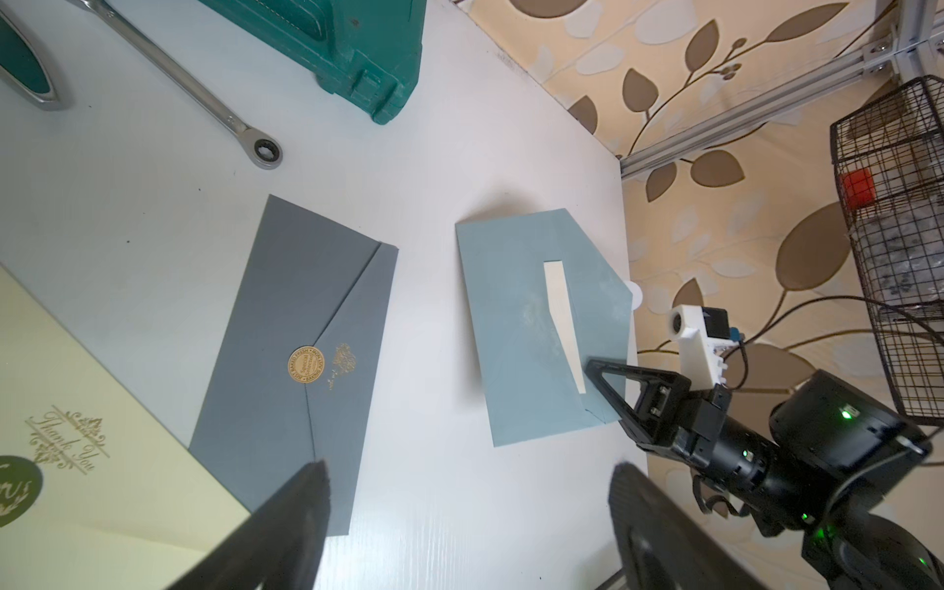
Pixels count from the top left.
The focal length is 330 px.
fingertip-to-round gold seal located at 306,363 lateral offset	4.8 in left
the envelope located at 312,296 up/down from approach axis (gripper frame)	1.1 in down
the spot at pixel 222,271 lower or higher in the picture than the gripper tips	higher
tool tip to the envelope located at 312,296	8.2 in
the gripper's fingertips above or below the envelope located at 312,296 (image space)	below
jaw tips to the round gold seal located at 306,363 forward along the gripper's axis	5.3 in
